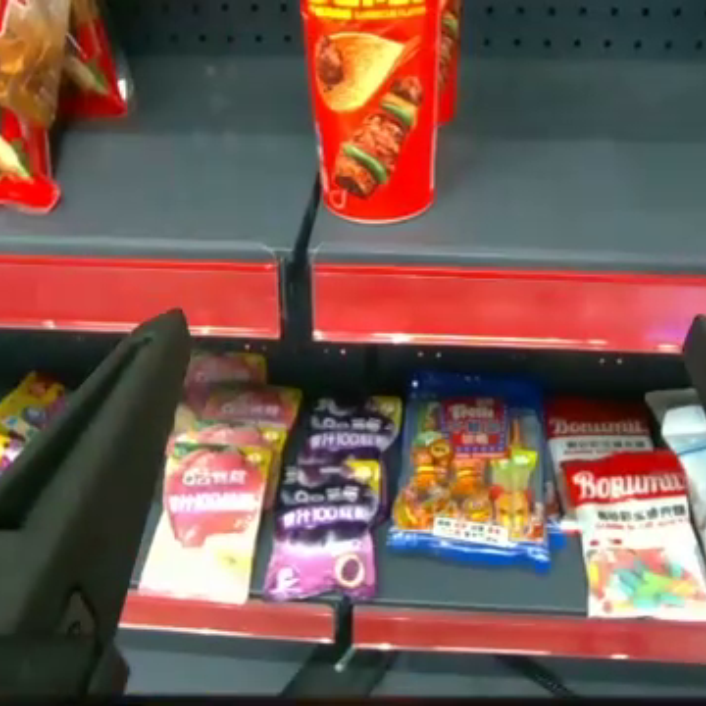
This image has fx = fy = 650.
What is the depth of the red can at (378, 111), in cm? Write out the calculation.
Physical size ≈ 6.2 cm
Opposite edges: (312, 111), (436, 111)
Apparent size = 436 − 312 = 124 px
Distance = focal length × physical size ÷ apparent size = 650 × 6.2 ÷ 124 = 32.5 cm
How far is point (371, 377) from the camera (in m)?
0.789
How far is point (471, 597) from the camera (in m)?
0.624
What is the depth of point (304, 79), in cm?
51.3
